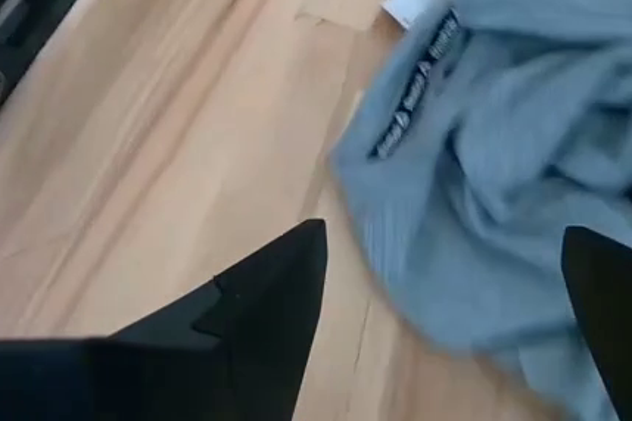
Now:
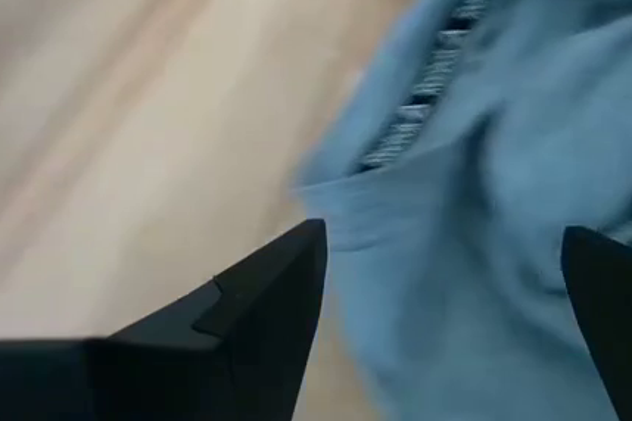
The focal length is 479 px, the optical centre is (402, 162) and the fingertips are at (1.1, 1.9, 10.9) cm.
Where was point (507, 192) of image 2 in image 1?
[471, 169]
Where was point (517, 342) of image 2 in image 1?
[484, 262]
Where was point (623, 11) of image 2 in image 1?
[532, 55]
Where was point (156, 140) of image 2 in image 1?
[221, 141]
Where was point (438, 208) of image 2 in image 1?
[427, 179]
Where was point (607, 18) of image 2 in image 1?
[522, 59]
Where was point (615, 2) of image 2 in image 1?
[526, 49]
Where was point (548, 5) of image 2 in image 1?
[486, 52]
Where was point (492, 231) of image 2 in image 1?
[465, 191]
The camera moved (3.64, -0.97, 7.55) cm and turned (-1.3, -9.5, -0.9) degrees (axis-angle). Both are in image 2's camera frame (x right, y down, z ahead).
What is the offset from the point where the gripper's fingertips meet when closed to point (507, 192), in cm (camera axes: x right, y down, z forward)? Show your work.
In image 1: (471, 169)
Lens distortion: small
Corrected for the turn = (471, 169) rotated by (1.3, 9.5, 0.9) degrees = (555, 160)
Disparity in x = 555 - 507 = 48 px
Pixels from centre = 555 - 402 = 153 px
Depth = (focal length * move right - pixels from centre * move ahead) / disparity = (479 * 3.64 - 153 * 7.55) / 48 = (1743.56 - 1155.15) / 48 = 588.41 / 48 = 12.3 cm
Right of the camera = (x - centre x) * depth / focal length = (507 - 402) * 12.3 / 479 = 2.7 cm
Down from the camera = (y - centre y) * depth / focal length = (192 - 162) * 12.3 / 479 = 0.8 cm
Offset = (right, down, depth) - fingertips = (2.7, 0.8, 12.3) - (1.1, 1.9, 10.9) = (1.6, -1.1, 1.4) cm
Would the fingertips close on that exact spot? no
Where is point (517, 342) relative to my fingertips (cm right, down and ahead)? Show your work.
In image 1: (484, 262)
Lens distortion: small
Corrected for the turn = (484, 262) rotated by (1.3, 9.5, 0.9) degrees = (567, 257)
Disparity in y = 257 - 342 = -85 px
Pixels from centre = 257 - 162 = 95 px
Depth = (focal length * move down - pixels from centre * move ahead) / disparity = (479 * (-0.97) - 95 * 7.55) / (-85) = (-464.63 - 717.25) / (-85) = -1181.88 / (-85) = 13.9 cm
Right of the camera = (x - centre x) * depth / focal length = (517 - 402) * 13.9 / 479 = 3.3 cm
Down from the camera = (y - centre y) * depth / focal length = (342 - 162) * 13.9 / 479 = 5.2 cm
Offset = (right, down, depth) - fingertips = (3.3, 5.2, 13.9) - (1.1, 1.9, 10.9) = (2.2, 3.3, 3.0) cm
Would the fingertips close on that exact spot? no
